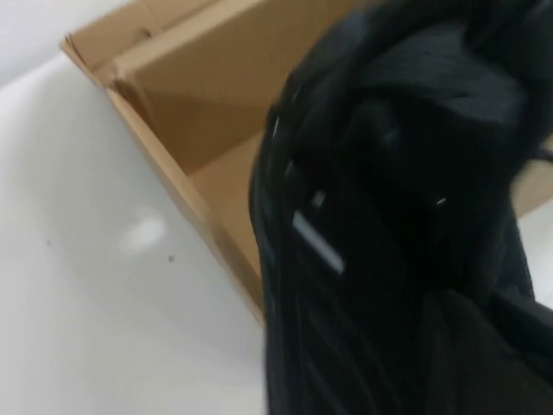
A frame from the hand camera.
the spot at x=222, y=24 range from camera: 380 millimetres
the spot at x=81, y=167 range from camera: 502 millimetres
depth to the spot at x=78, y=15: 583 millimetres
the spot at x=332, y=15 camera distance: 433 millimetres
the spot at x=82, y=364 depth: 400 millimetres
